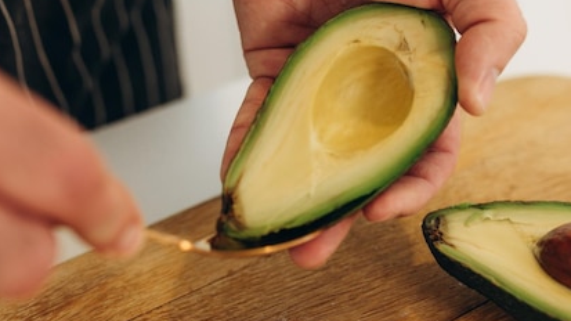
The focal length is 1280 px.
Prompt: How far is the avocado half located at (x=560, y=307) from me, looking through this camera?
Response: around 46.5 centimetres

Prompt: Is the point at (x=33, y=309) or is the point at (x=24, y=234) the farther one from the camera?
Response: the point at (x=33, y=309)

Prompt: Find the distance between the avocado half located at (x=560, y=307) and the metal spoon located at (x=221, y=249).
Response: around 12.5 centimetres

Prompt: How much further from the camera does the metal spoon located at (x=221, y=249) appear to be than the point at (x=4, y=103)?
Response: around 10.5 centimetres

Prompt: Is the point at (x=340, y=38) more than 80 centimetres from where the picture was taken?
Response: no

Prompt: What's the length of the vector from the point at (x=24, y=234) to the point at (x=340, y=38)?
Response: around 16.2 centimetres

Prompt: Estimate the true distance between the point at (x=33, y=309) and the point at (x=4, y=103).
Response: around 16.6 centimetres

